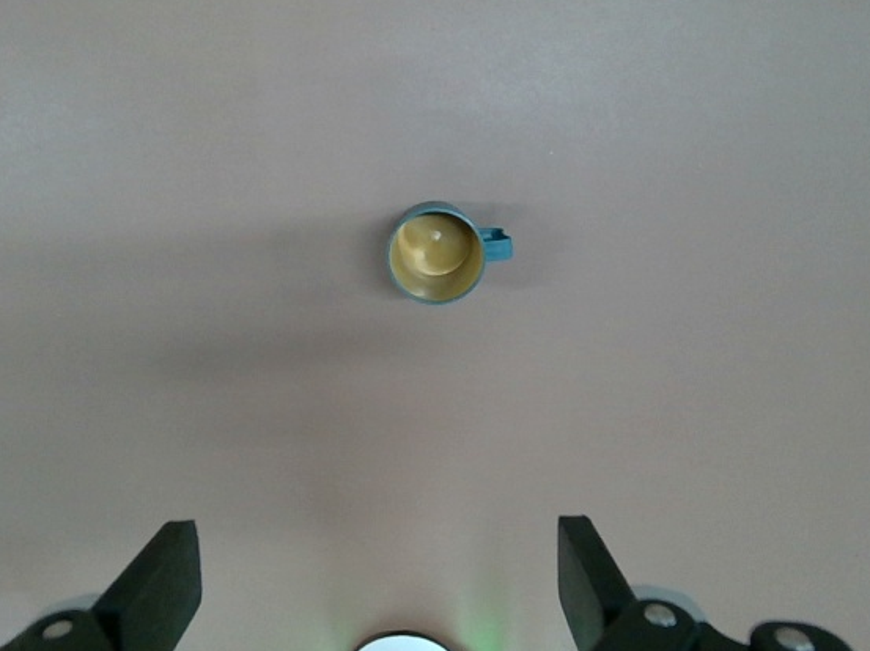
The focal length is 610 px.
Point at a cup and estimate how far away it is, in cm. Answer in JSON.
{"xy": [438, 250], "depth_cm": 58.9}
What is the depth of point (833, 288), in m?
0.594
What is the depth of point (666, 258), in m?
0.592
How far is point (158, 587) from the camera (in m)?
0.126
